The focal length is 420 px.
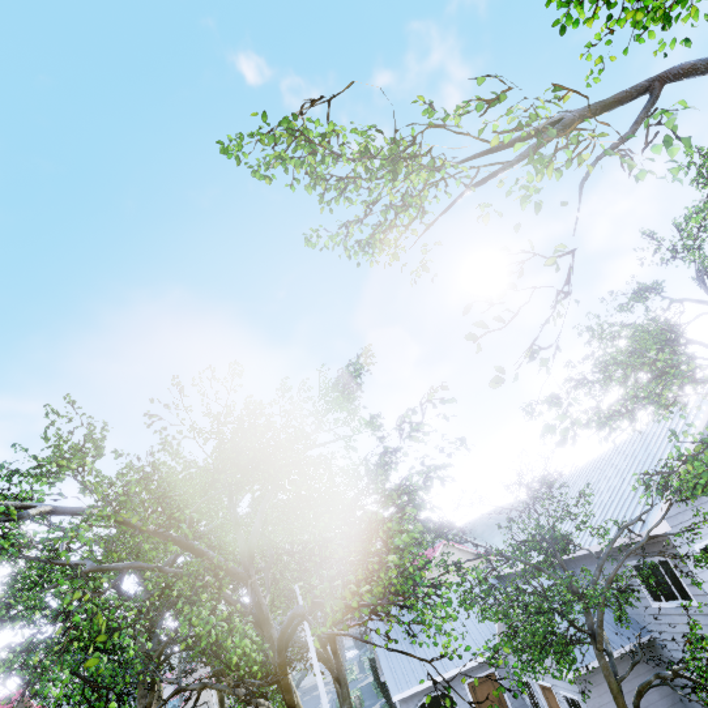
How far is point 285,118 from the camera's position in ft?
21.2

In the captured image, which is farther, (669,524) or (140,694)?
(140,694)

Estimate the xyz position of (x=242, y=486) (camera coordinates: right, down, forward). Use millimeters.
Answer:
(-2774, 3331, 10291)

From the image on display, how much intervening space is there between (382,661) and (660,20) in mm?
24780

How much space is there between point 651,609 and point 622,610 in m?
3.32

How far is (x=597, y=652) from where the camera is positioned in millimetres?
9473

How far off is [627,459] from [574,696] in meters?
8.86

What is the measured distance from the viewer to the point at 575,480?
2142 cm

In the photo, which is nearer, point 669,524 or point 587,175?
point 587,175

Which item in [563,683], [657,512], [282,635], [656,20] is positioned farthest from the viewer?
[563,683]

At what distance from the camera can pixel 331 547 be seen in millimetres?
6192

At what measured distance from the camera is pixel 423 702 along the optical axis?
61.2 feet

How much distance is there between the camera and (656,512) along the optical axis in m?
11.8

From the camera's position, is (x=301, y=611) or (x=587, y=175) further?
(x=301, y=611)

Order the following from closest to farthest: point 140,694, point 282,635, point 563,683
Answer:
point 282,635 → point 563,683 → point 140,694

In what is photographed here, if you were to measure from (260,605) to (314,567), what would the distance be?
7.17 meters

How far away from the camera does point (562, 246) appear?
4609 millimetres

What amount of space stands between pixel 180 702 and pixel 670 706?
88.4 meters

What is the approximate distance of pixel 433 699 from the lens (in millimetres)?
18702

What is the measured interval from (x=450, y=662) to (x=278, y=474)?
1622 cm

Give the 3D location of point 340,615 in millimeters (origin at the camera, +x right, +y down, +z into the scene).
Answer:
(-155, 2962, 4559)

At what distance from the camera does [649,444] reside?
1574 centimetres

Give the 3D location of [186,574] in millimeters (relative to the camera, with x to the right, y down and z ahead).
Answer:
(-3839, 5066, 9392)
